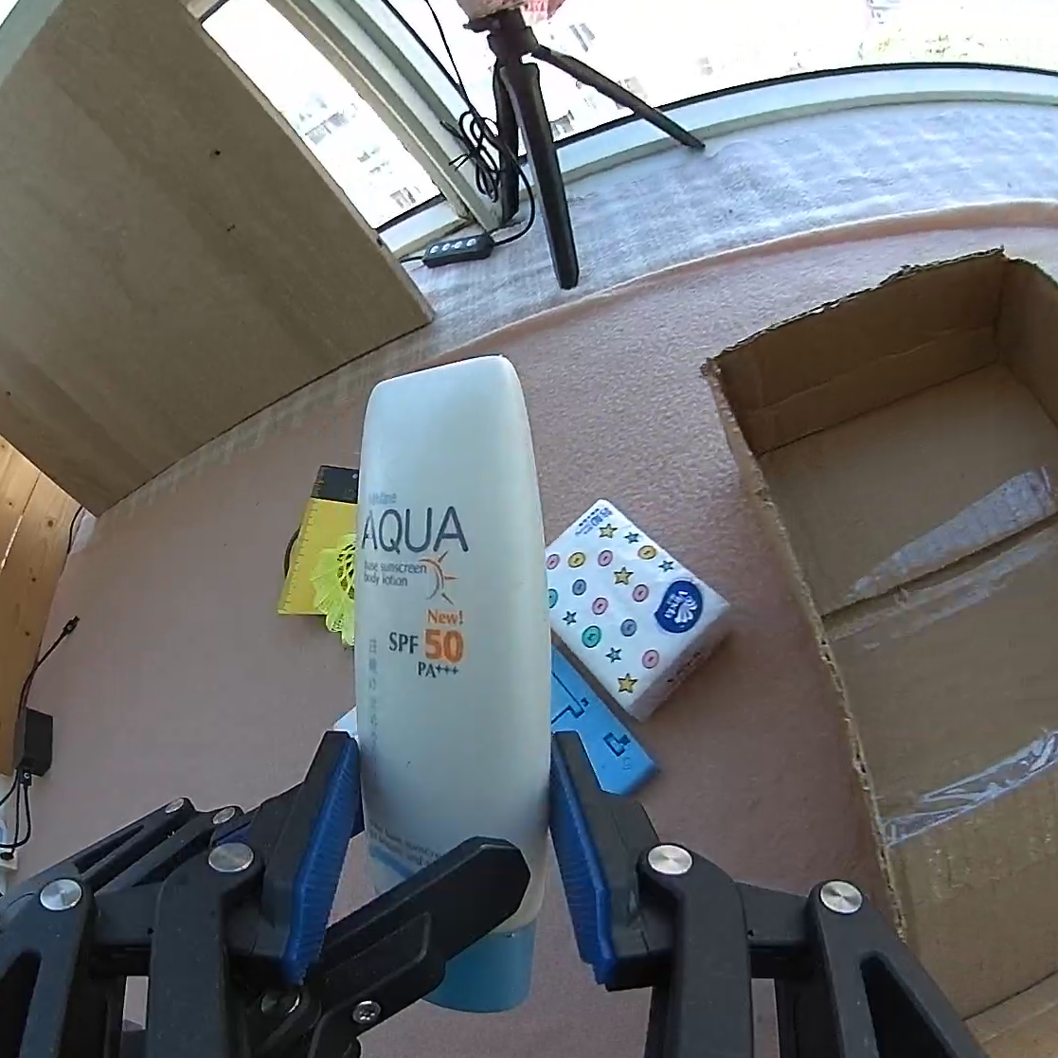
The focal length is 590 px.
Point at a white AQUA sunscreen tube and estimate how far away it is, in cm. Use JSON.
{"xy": [453, 638], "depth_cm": 10.5}
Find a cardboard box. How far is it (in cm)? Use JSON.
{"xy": [926, 497], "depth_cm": 17.3}
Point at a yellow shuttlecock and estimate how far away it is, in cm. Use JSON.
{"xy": [331, 578], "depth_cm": 33.7}
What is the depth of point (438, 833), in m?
0.11
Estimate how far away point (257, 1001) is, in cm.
6.6
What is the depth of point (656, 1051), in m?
0.05
